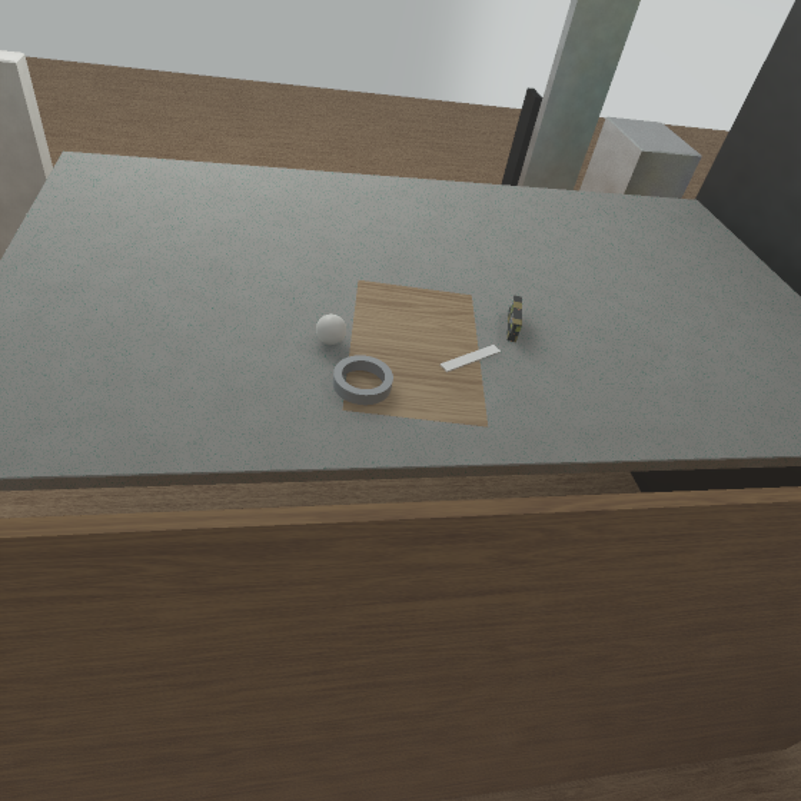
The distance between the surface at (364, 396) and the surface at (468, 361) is 0.25 m.
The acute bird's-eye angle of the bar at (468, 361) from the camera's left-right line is 35 deg.
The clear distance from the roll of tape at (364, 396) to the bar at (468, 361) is 0.11 m.
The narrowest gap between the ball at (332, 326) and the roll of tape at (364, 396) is 0.05 m.
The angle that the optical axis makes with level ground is 43 deg.
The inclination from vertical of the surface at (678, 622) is 0 deg.
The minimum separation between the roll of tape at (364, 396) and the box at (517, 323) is 0.29 m.
